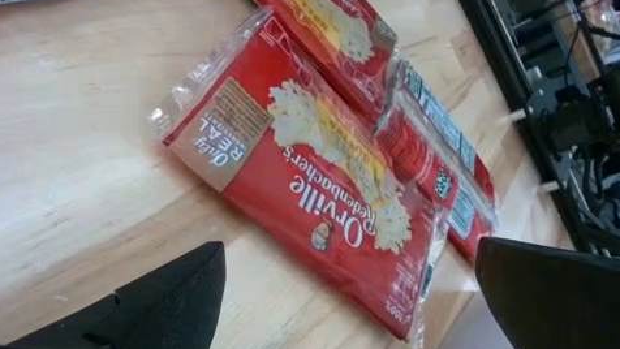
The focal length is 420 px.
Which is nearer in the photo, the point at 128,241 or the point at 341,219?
the point at 128,241

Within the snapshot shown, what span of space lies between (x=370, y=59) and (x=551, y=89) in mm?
527

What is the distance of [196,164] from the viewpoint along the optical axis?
0.572 ft

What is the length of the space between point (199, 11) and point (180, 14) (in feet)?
0.044

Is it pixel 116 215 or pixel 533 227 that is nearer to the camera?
pixel 116 215

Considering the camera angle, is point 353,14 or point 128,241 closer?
point 128,241

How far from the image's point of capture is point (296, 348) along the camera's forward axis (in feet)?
0.638

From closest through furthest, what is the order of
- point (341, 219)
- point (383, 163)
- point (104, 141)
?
1. point (104, 141)
2. point (341, 219)
3. point (383, 163)

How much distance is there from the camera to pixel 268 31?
0.222 metres

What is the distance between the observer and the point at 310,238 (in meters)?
0.207

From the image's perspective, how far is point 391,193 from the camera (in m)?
0.261

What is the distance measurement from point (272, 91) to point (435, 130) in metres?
0.174

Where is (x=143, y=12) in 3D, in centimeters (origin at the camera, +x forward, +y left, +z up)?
(19.2, 7.5, 7.3)

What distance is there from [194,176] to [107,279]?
0.057 m

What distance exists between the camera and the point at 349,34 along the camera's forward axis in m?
0.275

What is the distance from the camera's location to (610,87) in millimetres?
506

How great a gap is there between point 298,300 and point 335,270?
2.4 centimetres

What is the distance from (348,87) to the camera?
25.9cm

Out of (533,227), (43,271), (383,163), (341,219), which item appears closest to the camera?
(43,271)

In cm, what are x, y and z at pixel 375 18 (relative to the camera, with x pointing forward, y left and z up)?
(30.1, -4.7, 11.0)

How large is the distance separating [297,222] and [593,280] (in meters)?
0.144

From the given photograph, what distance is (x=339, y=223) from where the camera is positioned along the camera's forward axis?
222 millimetres

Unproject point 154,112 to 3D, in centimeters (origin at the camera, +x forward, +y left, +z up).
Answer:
(18.0, 6.6, 2.6)
